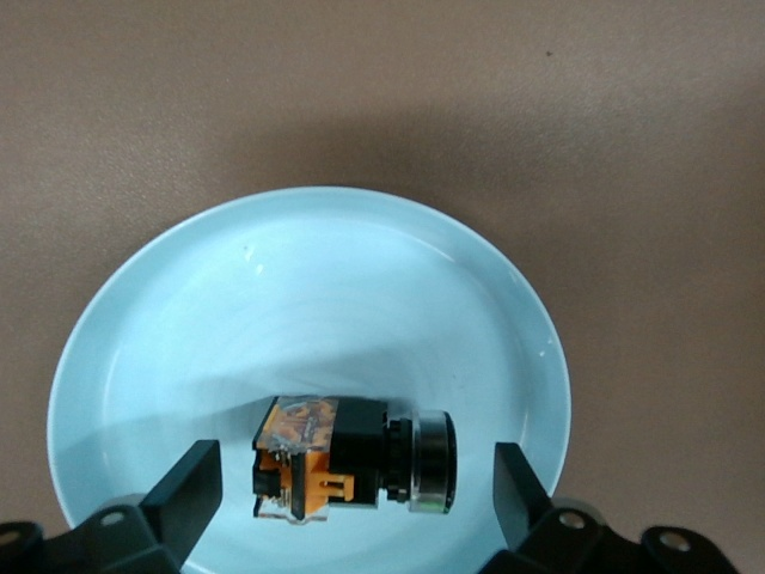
Closer to the TCP: the blue plate at pixel [157, 323] or the orange switch at pixel [354, 458]? -> orange switch
